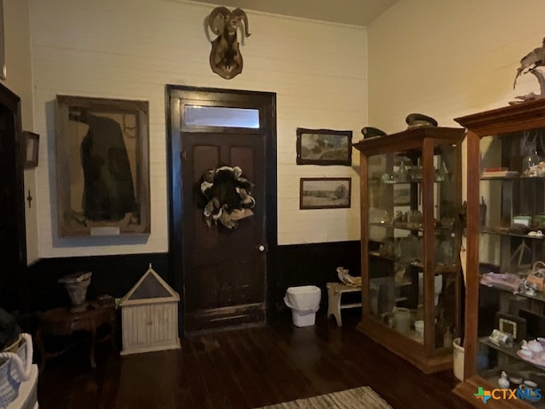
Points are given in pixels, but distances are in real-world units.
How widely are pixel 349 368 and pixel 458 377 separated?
810 mm

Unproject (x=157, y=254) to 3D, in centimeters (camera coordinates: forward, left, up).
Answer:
(388, 113, -49)

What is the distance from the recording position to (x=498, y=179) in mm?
2669

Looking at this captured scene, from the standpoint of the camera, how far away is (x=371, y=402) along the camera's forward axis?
2.64 metres

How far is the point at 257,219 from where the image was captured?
13.8 ft

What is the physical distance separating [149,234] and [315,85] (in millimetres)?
2389

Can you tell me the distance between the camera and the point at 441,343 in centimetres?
320

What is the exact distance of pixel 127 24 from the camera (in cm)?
371

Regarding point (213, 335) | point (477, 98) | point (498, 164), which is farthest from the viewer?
point (213, 335)

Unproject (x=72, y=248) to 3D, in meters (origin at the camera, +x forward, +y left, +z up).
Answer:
(3.64, 1.86, -0.41)

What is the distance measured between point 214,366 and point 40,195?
217 cm

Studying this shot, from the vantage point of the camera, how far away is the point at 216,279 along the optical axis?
4.08 metres

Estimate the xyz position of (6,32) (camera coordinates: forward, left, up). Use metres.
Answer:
(2.84, 1.93, 1.25)

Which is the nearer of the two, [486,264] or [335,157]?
[486,264]

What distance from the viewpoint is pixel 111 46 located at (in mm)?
3676

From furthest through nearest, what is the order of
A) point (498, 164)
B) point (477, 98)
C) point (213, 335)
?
1. point (213, 335)
2. point (477, 98)
3. point (498, 164)

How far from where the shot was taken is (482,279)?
8.85 feet

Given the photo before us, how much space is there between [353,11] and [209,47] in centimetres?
158

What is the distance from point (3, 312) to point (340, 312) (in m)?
3.05

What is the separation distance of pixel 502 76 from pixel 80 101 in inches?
138

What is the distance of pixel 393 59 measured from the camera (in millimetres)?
4114

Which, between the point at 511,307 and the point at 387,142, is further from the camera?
the point at 387,142

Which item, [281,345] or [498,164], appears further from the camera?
[281,345]
